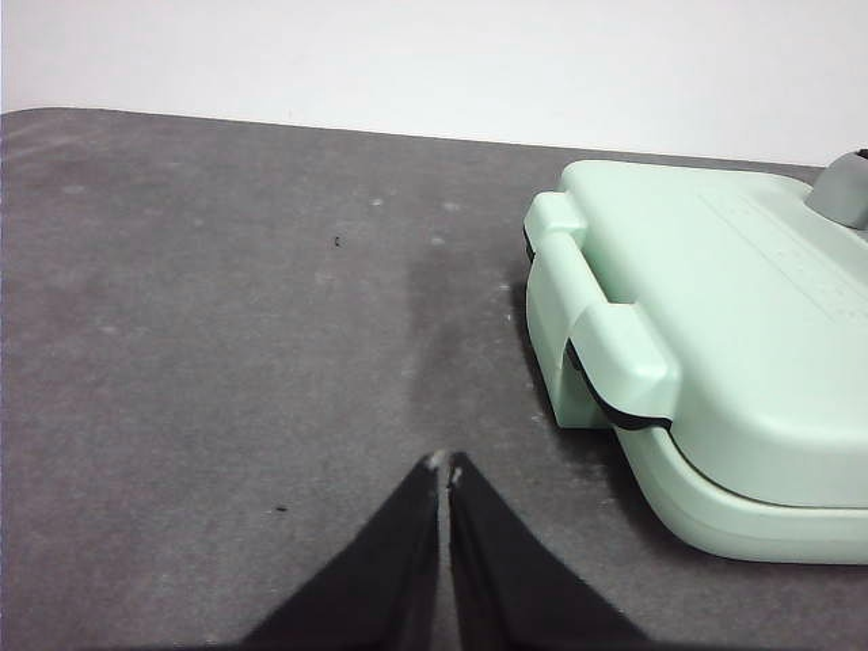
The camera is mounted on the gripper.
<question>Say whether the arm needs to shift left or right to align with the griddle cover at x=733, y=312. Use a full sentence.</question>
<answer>To bring the tool in line with the griddle cover at x=733, y=312, nudge it right.</answer>
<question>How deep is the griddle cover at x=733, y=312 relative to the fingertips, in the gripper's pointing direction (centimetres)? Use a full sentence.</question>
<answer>The forward distance from the fingertips along the gripper's pointing direction to the griddle cover at x=733, y=312 is 12.3 centimetres.</answer>
